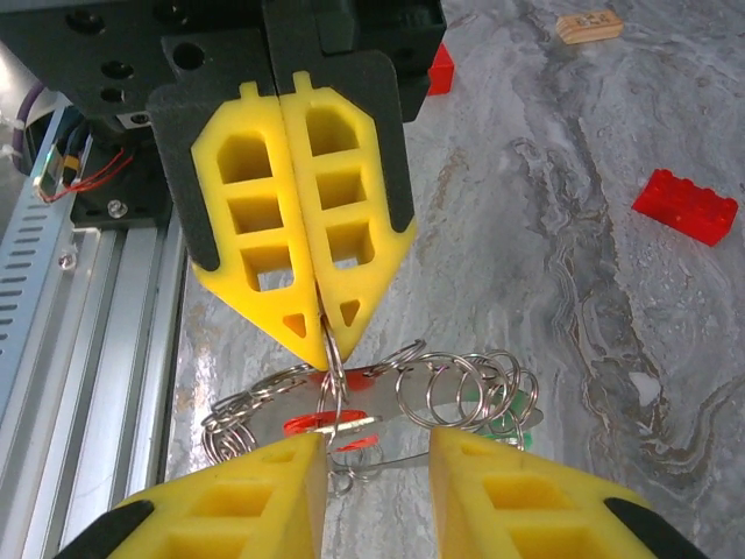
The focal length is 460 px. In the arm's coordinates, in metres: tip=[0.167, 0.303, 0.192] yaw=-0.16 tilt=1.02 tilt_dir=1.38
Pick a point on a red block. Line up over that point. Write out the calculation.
Red block: pixel (671, 200)
Spot straight below the gripper: (363, 528)
Gap right in the picture ≈ 0.227 m
Gap up in the picture ≈ 0.210 m
Picture right, in the arm's axes = (cos(yaw), sin(yaw)) = (cos(-0.16), sin(-0.16)) = (0.987, -0.159)
Picture up, in the arm's axes = (-sin(yaw), cos(yaw)) = (0.159, 0.987)
Move = gap right * picture right + gap up * picture up = 0.227 * (0.987, -0.159) + 0.210 * (0.159, 0.987) = (0.257, 0.171) m
New position = tip + move = (0.167, 0.303) + (0.257, 0.171) = (0.424, 0.474) m
Length of the move = sqrt(0.257^2 + 0.171^2) = 0.309 m
Already lined up (within 0.02 m)? 0.309 >= 0.02, so no
